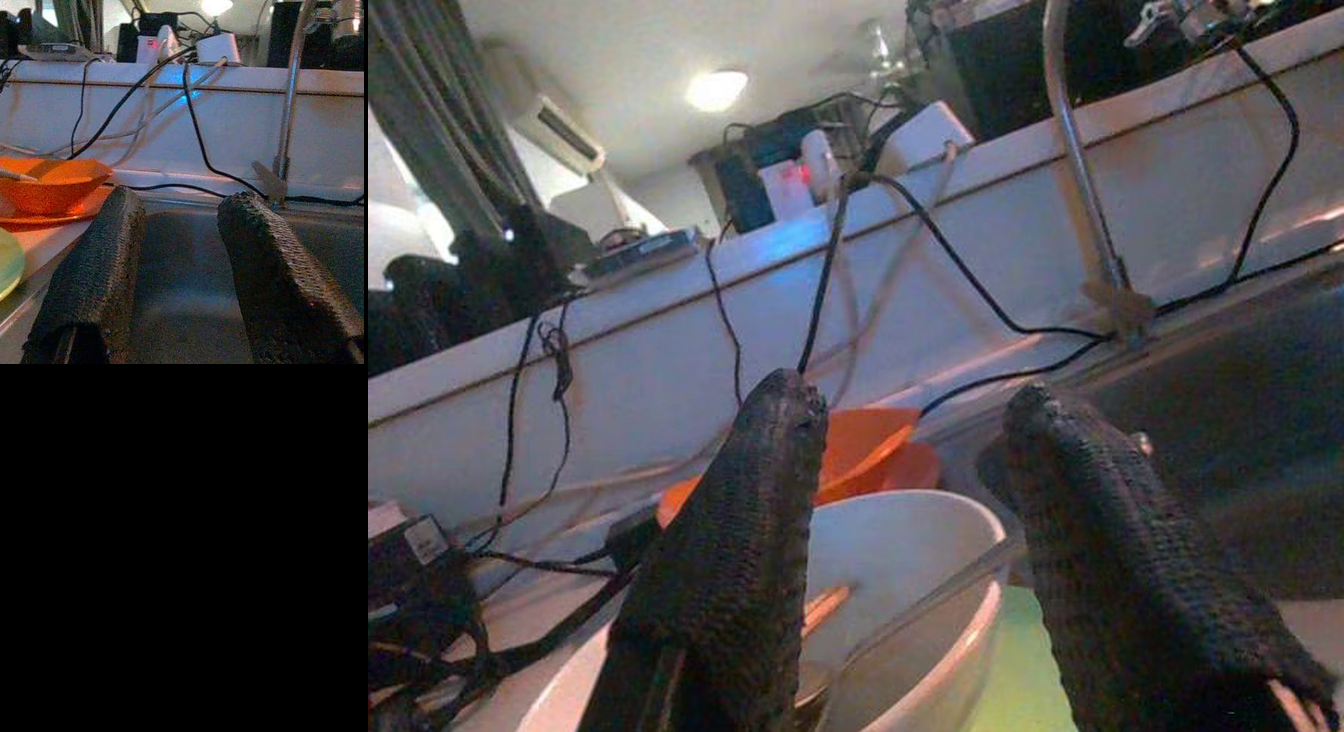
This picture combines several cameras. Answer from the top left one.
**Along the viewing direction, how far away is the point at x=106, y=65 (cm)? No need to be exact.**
Roughly 54 centimeters.

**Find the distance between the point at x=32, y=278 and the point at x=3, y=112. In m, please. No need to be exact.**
Somewhere around 0.46 meters.

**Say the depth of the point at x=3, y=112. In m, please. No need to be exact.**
Roughly 0.58 meters from the viewpoint.

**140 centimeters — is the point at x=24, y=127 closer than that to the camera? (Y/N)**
Y

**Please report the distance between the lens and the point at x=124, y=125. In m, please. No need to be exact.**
About 0.56 meters.

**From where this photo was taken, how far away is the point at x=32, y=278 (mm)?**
247 millimeters from the camera.

